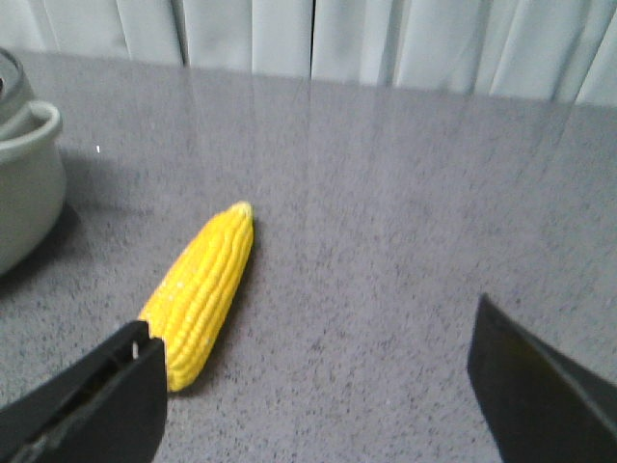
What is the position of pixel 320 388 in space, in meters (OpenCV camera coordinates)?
(0.010, 0.112, 0.317)

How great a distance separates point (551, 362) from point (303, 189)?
41.2 centimetres

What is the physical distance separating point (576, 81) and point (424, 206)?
37.7cm

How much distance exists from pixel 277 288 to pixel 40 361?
6.77 inches

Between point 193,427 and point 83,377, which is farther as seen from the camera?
point 193,427

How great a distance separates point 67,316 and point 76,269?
5.0 cm

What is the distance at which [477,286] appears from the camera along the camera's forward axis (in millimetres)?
394

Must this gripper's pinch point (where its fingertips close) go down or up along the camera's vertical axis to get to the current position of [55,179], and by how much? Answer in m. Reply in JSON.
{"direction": "up", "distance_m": 0.065}

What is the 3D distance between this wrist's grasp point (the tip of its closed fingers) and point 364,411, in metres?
0.213

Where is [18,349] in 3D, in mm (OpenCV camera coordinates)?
(-197, 89, 329)

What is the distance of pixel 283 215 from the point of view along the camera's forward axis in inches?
18.00

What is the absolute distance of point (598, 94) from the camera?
0.679m

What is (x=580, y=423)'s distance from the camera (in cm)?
7.2

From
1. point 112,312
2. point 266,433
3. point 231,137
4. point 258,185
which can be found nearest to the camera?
point 266,433

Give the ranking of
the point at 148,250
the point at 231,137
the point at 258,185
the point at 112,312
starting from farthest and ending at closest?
the point at 231,137 > the point at 258,185 > the point at 148,250 > the point at 112,312

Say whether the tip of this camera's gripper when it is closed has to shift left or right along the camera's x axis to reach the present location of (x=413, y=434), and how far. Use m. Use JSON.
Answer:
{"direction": "right", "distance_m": 0.063}

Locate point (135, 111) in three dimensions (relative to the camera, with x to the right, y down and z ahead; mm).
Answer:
(-218, -139, 611)

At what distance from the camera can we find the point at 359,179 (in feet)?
1.670

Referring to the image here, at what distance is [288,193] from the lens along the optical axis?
0.485 meters

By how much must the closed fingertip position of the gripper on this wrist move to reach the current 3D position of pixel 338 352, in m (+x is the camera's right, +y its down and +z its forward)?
(0.021, 0.062, 0.223)

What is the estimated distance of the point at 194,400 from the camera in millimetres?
307

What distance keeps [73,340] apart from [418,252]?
28.4cm

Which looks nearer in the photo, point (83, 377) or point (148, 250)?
point (83, 377)

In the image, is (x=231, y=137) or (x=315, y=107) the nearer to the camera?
(x=231, y=137)

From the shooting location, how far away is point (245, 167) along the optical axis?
520mm

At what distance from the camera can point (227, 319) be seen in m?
0.359

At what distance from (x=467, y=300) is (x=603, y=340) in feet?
0.327
